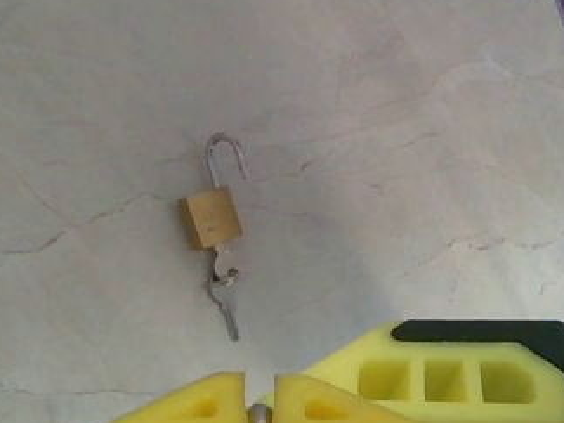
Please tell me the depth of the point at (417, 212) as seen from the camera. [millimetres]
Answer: About 400mm from the camera.
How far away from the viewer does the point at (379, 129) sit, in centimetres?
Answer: Depth: 39.3cm.
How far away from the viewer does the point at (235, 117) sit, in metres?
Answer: About 0.333m.
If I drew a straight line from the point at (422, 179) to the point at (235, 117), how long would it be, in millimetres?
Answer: roughly 132mm
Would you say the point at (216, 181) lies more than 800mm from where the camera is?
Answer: no
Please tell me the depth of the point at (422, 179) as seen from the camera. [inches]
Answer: Approximately 16.0in.
